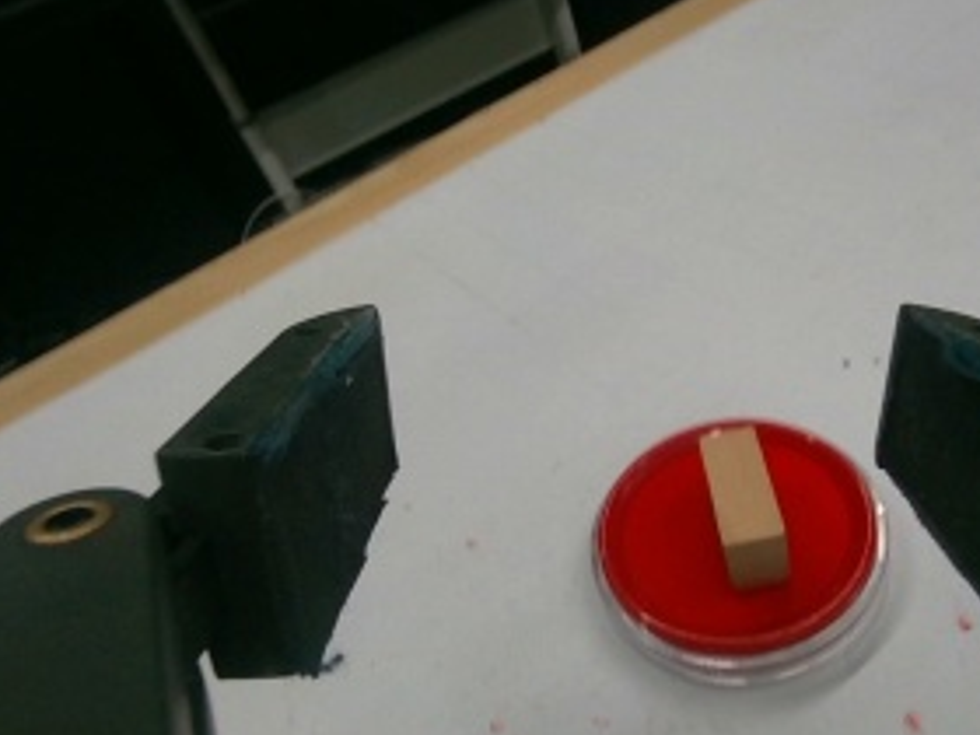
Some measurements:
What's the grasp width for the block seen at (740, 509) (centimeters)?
Maybe 1.4 cm.
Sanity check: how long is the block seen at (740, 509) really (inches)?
Looks like 1.6 in.
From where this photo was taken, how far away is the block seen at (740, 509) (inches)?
Maybe 7.2 in.
